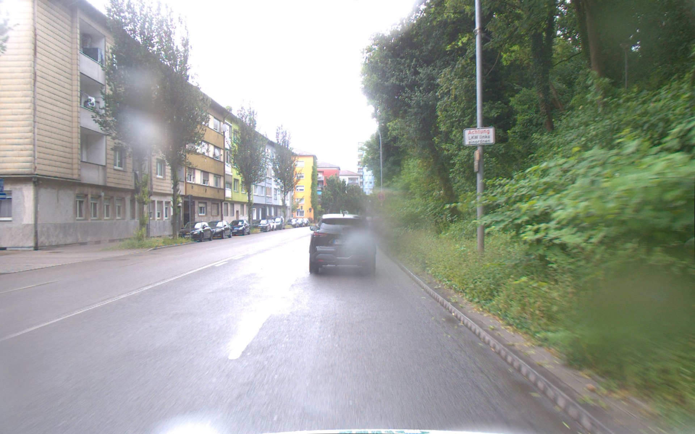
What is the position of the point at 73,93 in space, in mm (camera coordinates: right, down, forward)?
(-15431, -6337, 32238)

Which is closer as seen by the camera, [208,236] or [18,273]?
[18,273]

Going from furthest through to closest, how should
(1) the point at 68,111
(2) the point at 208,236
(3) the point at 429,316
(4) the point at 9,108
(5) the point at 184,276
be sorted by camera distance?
(2) the point at 208,236 → (1) the point at 68,111 → (4) the point at 9,108 → (5) the point at 184,276 → (3) the point at 429,316

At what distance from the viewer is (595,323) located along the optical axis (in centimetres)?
509

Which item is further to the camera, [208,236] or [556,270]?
[208,236]

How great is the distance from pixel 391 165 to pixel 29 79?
117ft

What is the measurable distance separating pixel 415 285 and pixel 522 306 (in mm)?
6117

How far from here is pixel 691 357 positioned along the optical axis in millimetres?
4098

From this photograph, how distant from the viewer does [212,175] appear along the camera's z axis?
61462 mm

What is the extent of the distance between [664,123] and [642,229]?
29.6ft

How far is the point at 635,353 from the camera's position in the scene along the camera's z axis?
4.90 meters

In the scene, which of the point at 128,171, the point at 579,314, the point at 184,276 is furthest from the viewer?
the point at 128,171

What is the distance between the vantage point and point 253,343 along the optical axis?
7.29 meters

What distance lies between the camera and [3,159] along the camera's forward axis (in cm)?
2822

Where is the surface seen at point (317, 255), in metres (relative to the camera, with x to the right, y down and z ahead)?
(-0.91, 1.03, 14.93)

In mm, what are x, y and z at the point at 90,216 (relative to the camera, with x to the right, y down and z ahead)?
(-15379, 140, 34207)

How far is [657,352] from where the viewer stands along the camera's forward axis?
4307 millimetres

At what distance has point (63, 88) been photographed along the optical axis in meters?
31.1

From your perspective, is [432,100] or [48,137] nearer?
[432,100]

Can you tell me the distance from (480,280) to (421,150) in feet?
49.3

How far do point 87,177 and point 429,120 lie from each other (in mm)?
20031

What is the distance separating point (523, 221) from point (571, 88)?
44599mm

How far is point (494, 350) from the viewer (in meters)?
7.00
